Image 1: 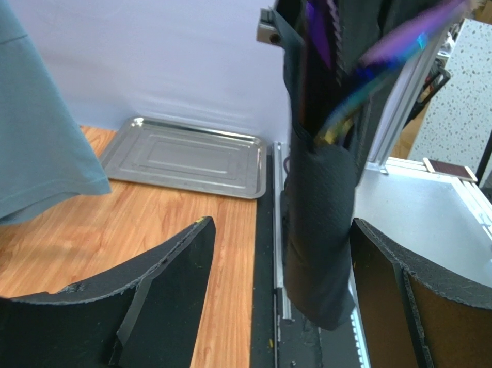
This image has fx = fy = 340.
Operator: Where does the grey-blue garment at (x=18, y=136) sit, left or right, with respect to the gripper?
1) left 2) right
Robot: 1)
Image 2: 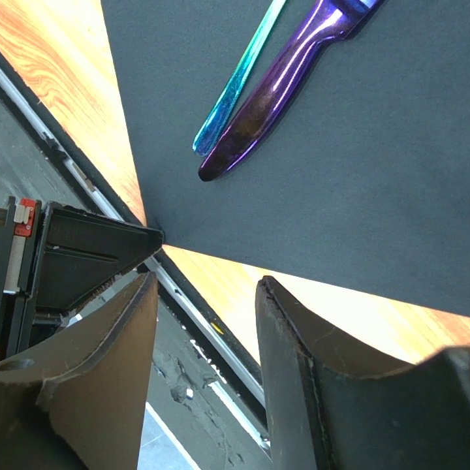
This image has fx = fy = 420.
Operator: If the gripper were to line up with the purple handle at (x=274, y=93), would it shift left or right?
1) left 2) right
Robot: 2)
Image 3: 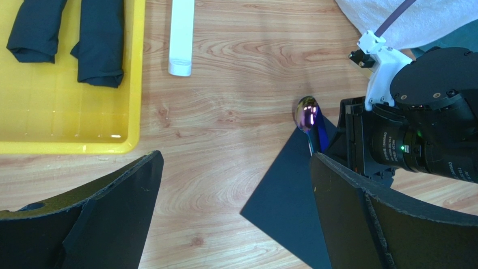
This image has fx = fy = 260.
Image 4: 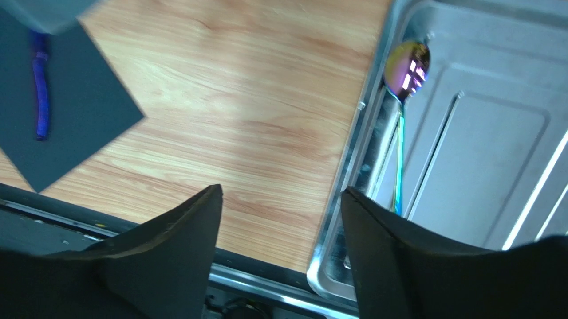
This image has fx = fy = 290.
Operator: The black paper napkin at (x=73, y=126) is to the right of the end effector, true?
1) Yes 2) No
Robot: 2)
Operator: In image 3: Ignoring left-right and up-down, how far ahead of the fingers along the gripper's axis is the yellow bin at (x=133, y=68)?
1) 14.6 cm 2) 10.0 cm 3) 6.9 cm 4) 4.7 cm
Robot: 1)
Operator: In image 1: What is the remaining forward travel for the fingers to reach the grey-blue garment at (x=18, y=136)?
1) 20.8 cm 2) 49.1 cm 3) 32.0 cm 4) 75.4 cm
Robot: 1)
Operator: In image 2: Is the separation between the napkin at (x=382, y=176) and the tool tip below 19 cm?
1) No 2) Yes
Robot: 2)
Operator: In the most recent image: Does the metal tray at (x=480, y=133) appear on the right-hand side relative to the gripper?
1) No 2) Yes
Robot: 2)
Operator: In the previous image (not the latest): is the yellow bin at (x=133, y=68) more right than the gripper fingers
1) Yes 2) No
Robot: 2)
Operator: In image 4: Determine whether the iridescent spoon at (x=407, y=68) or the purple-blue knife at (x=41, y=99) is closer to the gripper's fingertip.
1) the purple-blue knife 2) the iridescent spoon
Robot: 2)
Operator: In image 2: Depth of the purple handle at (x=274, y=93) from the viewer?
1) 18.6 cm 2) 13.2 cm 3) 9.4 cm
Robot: 1)
